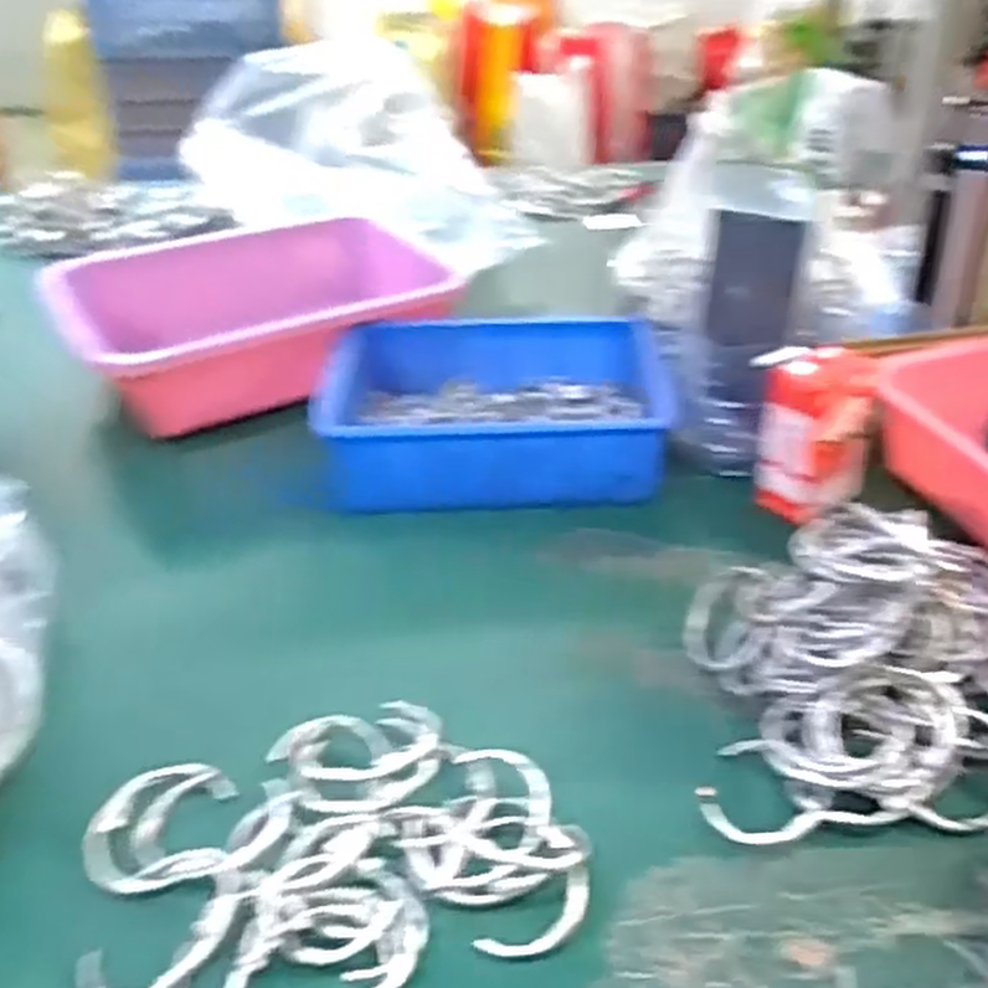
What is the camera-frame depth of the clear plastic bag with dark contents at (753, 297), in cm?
71.2
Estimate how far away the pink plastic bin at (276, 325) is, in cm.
83.3
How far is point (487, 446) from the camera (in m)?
0.69
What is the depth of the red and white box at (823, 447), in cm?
66.8
